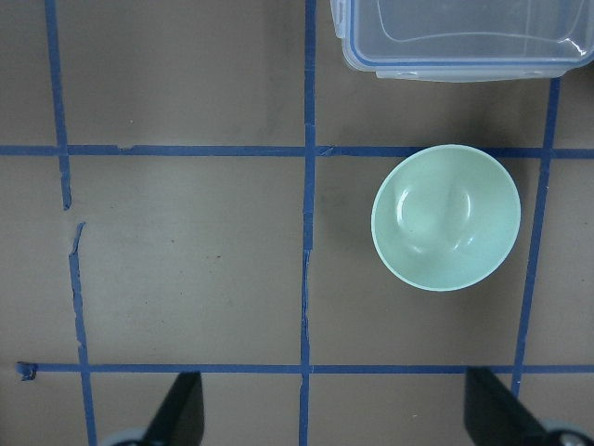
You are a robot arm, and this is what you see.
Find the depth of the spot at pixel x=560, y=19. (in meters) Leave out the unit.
0.403
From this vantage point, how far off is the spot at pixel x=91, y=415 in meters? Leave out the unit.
0.497
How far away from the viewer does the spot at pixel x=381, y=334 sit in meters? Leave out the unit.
0.474
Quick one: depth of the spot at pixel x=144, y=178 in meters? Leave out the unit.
0.436
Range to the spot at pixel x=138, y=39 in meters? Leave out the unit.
0.407
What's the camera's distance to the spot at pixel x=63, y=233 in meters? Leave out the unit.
0.448
